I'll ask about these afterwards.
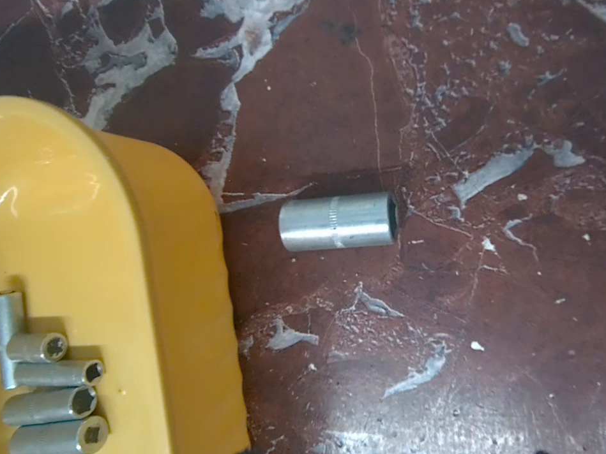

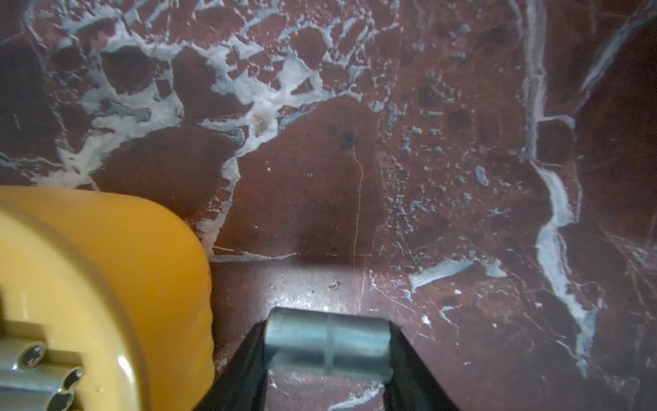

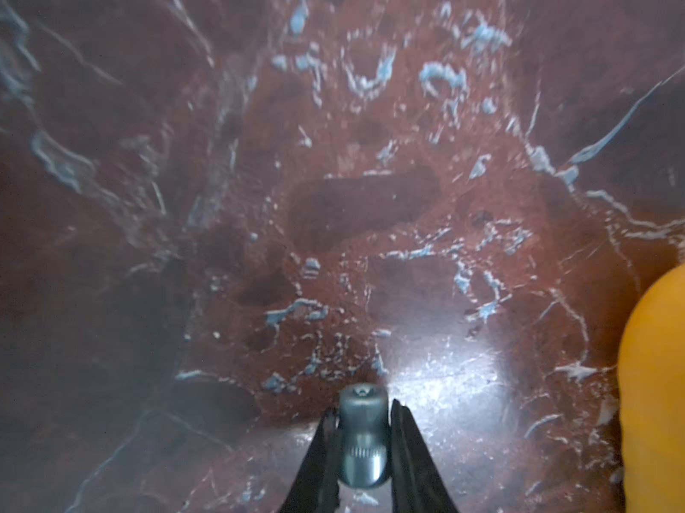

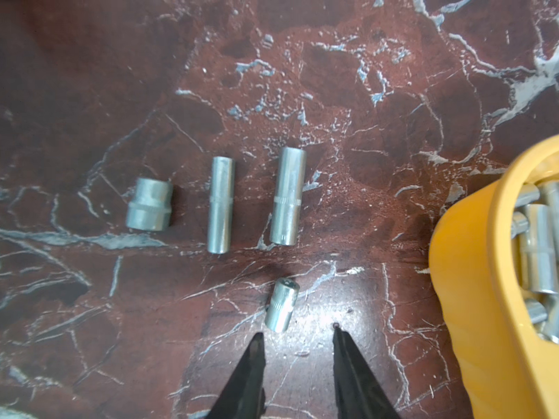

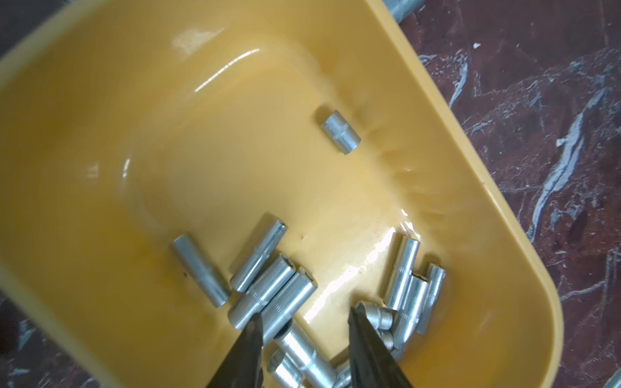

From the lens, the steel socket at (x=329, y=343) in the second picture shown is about eighty-three millimetres away.
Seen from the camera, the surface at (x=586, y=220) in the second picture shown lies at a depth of one hundred fifteen millimetres.
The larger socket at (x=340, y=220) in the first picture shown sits one hundred seventy millimetres from the camera.
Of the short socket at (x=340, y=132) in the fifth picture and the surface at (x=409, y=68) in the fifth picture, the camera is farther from the short socket at (x=340, y=132) in the fifth picture.
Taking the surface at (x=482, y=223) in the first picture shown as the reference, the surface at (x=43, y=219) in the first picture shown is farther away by eighty-nine millimetres.
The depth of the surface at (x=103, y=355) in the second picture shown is sixty millimetres.
